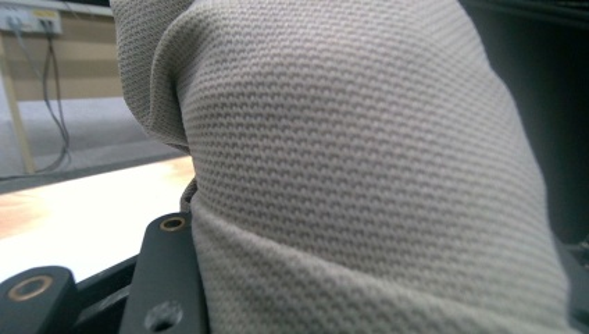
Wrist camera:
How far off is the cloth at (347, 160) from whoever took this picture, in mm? 53 millimetres.
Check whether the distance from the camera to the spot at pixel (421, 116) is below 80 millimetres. Yes.
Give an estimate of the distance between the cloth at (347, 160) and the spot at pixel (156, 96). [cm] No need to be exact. 6 centimetres.
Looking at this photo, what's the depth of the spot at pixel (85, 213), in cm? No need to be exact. 35 centimetres.
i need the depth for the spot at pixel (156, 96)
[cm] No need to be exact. 8 centimetres.
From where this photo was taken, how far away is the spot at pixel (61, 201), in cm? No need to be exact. 37 centimetres.
